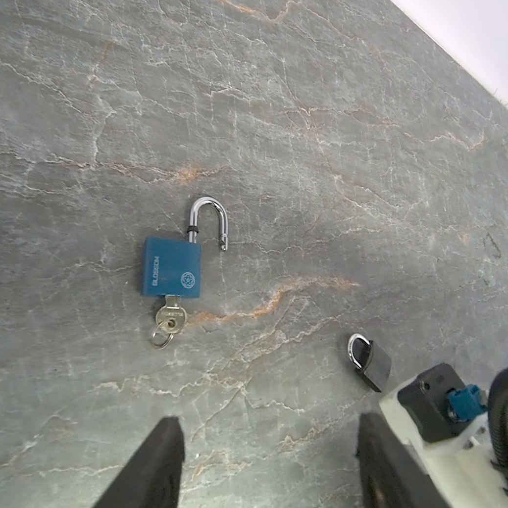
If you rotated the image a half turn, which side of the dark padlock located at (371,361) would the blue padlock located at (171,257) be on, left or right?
Right.
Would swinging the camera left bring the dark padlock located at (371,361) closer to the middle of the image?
No.
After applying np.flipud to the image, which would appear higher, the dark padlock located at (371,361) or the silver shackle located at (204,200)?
The dark padlock.
